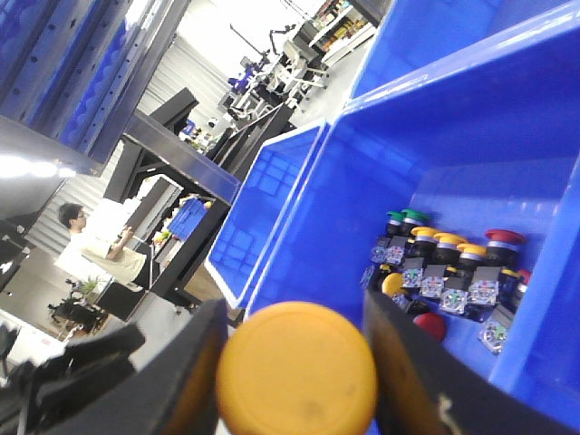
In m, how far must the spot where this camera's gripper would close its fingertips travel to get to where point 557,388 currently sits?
0.17

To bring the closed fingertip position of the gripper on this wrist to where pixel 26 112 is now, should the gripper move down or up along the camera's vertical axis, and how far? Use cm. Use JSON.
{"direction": "up", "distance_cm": 12.8}

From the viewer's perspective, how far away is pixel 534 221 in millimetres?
449

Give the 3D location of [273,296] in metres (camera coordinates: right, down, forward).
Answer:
(-0.019, 0.121, 0.603)

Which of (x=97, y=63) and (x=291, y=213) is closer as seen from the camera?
(x=291, y=213)

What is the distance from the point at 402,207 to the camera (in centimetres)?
65.9

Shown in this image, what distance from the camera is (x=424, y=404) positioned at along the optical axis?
70 millimetres

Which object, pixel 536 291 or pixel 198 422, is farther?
pixel 536 291

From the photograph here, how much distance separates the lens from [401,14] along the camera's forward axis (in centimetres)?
64.7

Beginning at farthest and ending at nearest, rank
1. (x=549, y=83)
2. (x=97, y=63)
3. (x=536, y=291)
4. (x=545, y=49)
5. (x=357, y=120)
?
(x=97, y=63) → (x=357, y=120) → (x=549, y=83) → (x=545, y=49) → (x=536, y=291)

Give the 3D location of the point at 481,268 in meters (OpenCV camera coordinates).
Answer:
(0.193, 0.061, 0.446)

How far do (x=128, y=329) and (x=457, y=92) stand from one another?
0.35 m

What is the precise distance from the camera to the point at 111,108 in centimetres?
94.7

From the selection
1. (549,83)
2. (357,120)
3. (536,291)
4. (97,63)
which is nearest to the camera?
(536,291)

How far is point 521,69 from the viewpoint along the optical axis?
0.34m

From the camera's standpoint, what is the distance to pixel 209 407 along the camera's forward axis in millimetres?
91

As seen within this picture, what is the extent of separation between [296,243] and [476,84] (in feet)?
1.02

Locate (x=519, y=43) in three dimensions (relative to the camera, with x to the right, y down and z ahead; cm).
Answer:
(17.0, -12.0, 33.0)

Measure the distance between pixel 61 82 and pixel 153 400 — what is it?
650 mm

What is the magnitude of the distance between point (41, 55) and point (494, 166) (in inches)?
20.18

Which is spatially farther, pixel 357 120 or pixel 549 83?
pixel 357 120

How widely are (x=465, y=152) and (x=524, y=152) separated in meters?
0.08

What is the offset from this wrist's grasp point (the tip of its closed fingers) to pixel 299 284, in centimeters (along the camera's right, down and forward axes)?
(1.4, 7.4, 49.8)

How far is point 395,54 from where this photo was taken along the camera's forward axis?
0.64 metres

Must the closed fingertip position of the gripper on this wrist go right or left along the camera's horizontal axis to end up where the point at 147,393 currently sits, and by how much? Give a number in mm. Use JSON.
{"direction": "left", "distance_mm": 26}

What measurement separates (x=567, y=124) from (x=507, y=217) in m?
0.13

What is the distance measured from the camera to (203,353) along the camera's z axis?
8.7 cm
